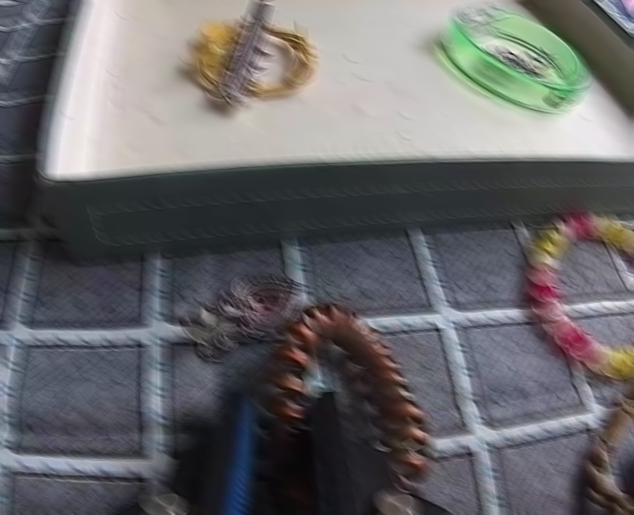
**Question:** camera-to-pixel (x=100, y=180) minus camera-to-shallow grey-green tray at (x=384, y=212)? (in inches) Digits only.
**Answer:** -1.4

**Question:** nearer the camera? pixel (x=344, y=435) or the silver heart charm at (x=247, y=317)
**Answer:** pixel (x=344, y=435)

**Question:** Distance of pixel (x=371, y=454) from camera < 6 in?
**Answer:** yep

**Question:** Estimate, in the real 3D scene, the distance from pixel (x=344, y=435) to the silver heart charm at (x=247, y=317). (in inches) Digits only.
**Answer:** 2.0

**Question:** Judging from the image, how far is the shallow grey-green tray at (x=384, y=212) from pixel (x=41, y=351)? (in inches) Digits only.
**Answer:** 4.4

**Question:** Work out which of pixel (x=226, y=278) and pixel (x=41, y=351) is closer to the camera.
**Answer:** pixel (x=41, y=351)

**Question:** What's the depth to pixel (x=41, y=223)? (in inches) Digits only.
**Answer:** 6.1

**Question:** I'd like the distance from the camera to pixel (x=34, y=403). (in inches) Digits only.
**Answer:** 4.7

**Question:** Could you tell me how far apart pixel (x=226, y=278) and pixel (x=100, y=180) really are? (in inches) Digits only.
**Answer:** 1.9

